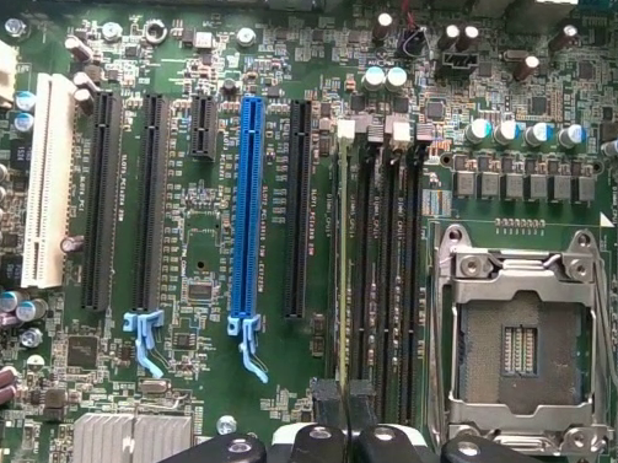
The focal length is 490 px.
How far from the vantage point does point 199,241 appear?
0.207 m

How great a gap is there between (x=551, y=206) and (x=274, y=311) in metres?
0.127

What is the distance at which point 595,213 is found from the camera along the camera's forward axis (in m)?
0.207

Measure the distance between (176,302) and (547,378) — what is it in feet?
0.523

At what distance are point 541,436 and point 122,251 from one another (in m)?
0.191

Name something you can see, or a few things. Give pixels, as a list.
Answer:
- ram (343, 258)

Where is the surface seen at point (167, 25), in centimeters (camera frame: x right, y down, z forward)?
(-6.2, -9.1, 21.0)

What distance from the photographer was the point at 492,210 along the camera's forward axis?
207 millimetres

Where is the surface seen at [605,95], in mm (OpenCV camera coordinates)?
(132, -61, 209)

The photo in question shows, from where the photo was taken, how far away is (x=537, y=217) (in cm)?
20.7

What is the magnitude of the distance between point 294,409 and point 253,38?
0.160 metres

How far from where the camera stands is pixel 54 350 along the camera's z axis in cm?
20.5

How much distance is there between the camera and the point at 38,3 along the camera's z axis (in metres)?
0.210

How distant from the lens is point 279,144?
20.8 centimetres

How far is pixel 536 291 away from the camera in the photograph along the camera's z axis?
0.199 m
